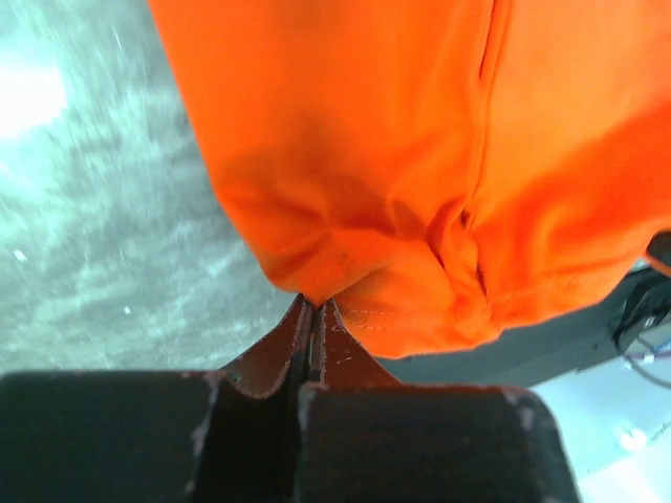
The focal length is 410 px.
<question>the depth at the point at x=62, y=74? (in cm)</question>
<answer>11.7</answer>
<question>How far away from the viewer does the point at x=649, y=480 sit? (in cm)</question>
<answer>79.9</answer>
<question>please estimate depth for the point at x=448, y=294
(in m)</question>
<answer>0.180</answer>
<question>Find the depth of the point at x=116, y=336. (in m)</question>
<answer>0.180</answer>
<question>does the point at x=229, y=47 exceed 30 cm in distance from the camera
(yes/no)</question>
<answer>No</answer>
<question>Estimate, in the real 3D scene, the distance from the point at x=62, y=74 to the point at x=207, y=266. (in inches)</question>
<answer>3.3</answer>
